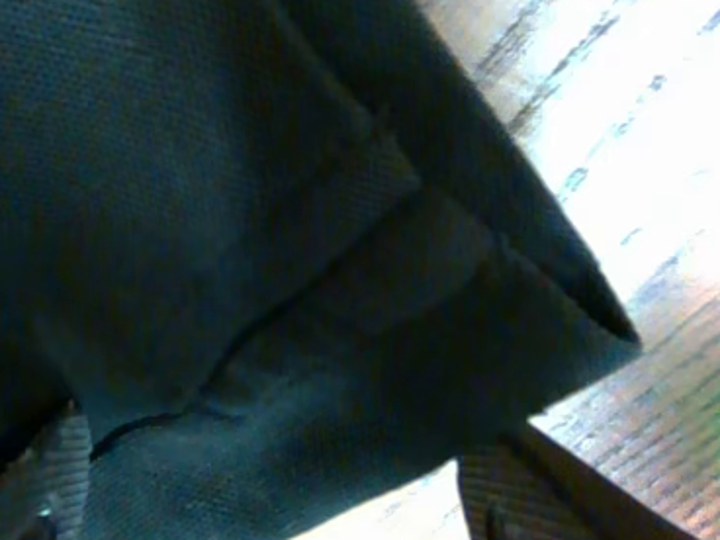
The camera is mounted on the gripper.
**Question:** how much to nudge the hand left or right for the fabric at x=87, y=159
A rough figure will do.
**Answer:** Approximately 0.02 meters left.

